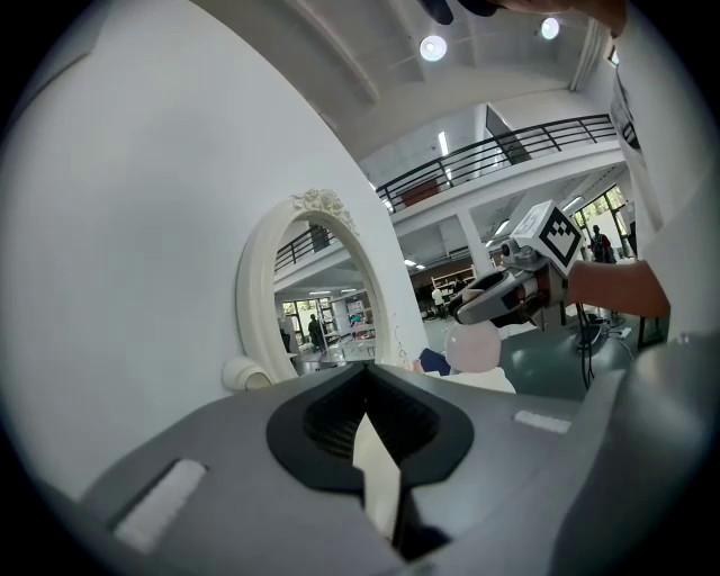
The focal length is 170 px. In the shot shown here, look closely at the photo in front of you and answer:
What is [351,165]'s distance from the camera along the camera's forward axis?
3.365 feet

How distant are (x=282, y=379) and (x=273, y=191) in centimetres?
43.2

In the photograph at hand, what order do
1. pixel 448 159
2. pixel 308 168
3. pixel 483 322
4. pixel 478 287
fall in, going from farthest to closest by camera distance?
pixel 448 159 > pixel 308 168 > pixel 478 287 > pixel 483 322

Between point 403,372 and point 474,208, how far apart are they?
3.459 m

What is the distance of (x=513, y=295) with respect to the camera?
0.162 metres

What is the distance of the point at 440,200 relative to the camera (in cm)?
273.1

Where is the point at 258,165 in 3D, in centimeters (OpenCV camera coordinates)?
(-26.9, -31.3, 34.7)

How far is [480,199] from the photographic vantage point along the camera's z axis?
93.72 inches

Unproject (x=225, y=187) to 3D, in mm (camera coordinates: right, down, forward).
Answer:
(-280, -204, 265)

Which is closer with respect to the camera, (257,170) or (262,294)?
(262,294)

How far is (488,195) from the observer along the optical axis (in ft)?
7.534

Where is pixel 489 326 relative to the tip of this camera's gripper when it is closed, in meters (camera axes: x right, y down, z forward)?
(0.158, -0.001, 0.076)

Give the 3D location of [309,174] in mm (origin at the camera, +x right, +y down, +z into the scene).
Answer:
(-189, -408, 544)

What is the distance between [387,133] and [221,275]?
4704 mm

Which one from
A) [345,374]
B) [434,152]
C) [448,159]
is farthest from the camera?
[434,152]

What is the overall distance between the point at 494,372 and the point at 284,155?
46.46 inches

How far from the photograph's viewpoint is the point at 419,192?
3025 millimetres

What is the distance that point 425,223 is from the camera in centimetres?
295.2

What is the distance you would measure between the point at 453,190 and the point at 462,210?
1.364ft

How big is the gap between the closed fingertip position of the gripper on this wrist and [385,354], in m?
0.527

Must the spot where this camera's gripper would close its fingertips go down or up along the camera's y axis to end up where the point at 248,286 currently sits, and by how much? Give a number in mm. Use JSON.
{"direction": "up", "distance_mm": 53}

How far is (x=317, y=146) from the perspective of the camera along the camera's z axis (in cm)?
66.9

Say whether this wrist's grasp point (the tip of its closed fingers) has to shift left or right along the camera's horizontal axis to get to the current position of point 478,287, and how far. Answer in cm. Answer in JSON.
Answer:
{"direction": "right", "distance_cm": 15.6}

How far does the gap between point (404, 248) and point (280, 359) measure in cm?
414.3

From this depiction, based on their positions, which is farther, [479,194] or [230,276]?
[479,194]

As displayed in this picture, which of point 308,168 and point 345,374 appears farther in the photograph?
point 308,168

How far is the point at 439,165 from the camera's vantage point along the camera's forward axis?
2.867 meters
